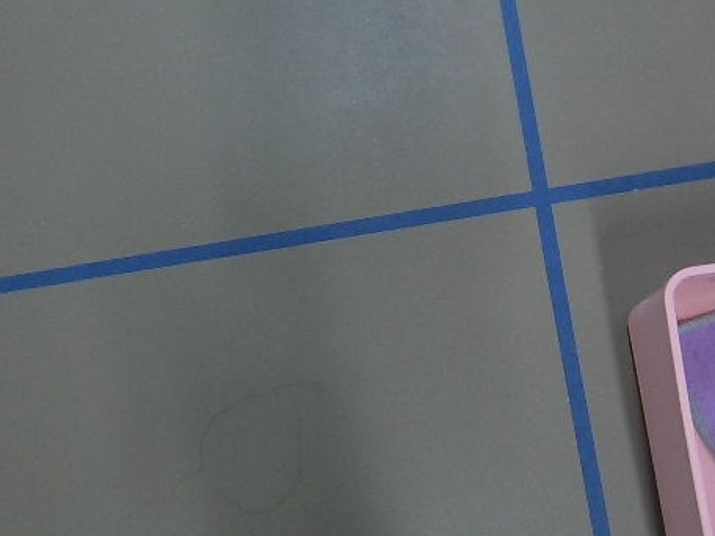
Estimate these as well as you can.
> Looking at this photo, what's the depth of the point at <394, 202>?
0.453 m
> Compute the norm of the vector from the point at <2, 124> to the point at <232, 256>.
0.175 m
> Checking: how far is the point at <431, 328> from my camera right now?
0.440 m
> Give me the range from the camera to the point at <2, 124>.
0.484 m
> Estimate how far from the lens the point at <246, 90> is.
0.471 m
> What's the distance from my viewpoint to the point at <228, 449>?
0.443 m
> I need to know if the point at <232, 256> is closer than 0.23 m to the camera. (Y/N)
N
